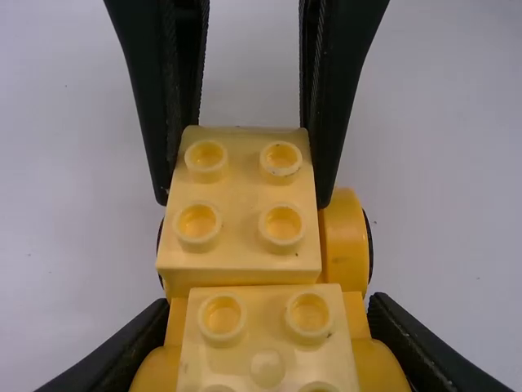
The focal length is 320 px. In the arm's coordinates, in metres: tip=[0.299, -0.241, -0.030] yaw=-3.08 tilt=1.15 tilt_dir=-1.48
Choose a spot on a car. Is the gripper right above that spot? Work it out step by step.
Car: pixel (344, 244)
Spot straight below the gripper: (269, 314)
Offset right in the picture: about 0.022 m
Offset up in the picture: about 0.008 m
Picture right, in the arm's axes = (cos(yaw), sin(yaw)) = (cos(-3.08), sin(-3.08)) = (-0.998, -0.062)
Picture up, in the arm's axes = (-sin(yaw), cos(yaw)) = (0.062, -0.998)
Move = offset right * picture right + offset up * picture up = 0.022 * (-0.998, -0.062) + 0.008 * (0.062, -0.998) = (-0.021, -0.009) m
Target = tip + move = (0.299, -0.241) + (-0.021, -0.009) = (0.278, -0.250) m
Length of the move = sqrt((-0.021)^2 + (-0.009)^2) = 0.023 m
Lined up (within 0.02 m)? 0.023 >= 0.02, so no
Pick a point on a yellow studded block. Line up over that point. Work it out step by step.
Yellow studded block: pixel (266, 343)
Spot straight below the gripper: (269, 314)
Offset right in the picture: about 0.002 m
Offset up in the picture: about -0.017 m
Picture right, in the arm's axes = (cos(yaw), sin(yaw)) = (cos(-3.08), sin(-3.08)) = (-0.998, -0.062)
Picture up, in the arm's axes = (-sin(yaw), cos(yaw)) = (0.062, -0.998)
Move = offset right * picture right + offset up * picture up = 0.002 * (-0.998, -0.062) + (-0.017) * (0.062, -0.998) = (-0.003, 0.017) m
Target = tip + move = (0.299, -0.241) + (-0.003, 0.017) = (0.296, -0.224) m
Length of the move = sqrt((-0.003)^2 + 0.017^2) = 0.017 m
Already lined up (within 0.02 m)? 0.017 < 0.02, so yes
